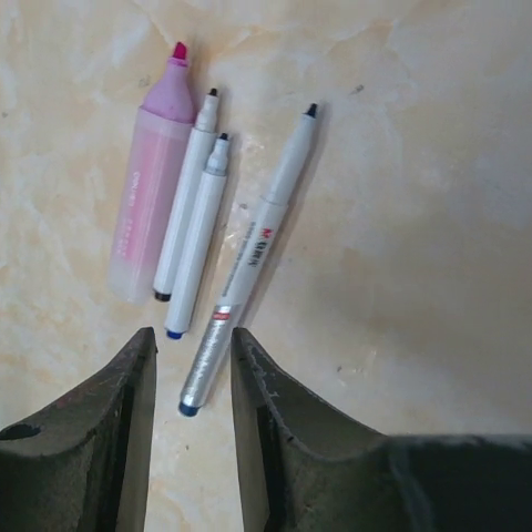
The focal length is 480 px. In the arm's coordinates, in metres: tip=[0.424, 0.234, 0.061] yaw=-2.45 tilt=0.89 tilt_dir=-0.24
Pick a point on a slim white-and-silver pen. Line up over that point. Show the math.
Slim white-and-silver pen: pixel (253, 249)
Spot straight below the gripper: (258, 308)
Error right in the picture ≈ 0.002 m
Error up in the picture ≈ 0.023 m
Picture right, in the arm's axes = (cos(yaw), sin(yaw)) = (cos(-2.45), sin(-2.45)) = (-0.770, -0.638)
Picture up, in the arm's axes = (-sin(yaw), cos(yaw)) = (0.638, -0.770)
Move = error right × picture right + error up × picture up = 0.002 × (-0.770, -0.638) + 0.023 × (0.638, -0.770) = (0.013, -0.019) m
Target = tip + move = (0.424, 0.234) + (0.013, -0.019) = (0.437, 0.215) m
Distance to move = √(0.013² + (-0.019)²) = 0.023 m
Lined up before moving (within 0.02 m)? 0.023 ≥ 0.02, so no
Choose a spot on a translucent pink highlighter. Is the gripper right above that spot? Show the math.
Translucent pink highlighter: pixel (147, 188)
Spot straight below the gripper: (258, 308)
Error right in the picture ≈ -0.040 m
Error up in the picture ≈ 0.044 m
Picture right, in the arm's axes = (cos(yaw), sin(yaw)) = (cos(-2.45), sin(-2.45)) = (-0.770, -0.638)
Picture up, in the arm's axes = (-sin(yaw), cos(yaw)) = (0.638, -0.770)
Move = error right × picture right + error up × picture up = -0.040 × (-0.770, -0.638) + 0.044 × (0.638, -0.770) = (0.059, -0.008) m
Target = tip + move = (0.424, 0.234) + (0.059, -0.008) = (0.483, 0.226) m
Distance to move = √(0.059² + (-0.008)²) = 0.060 m
Lined up (within 0.02 m)? 0.060 ≥ 0.02, so no
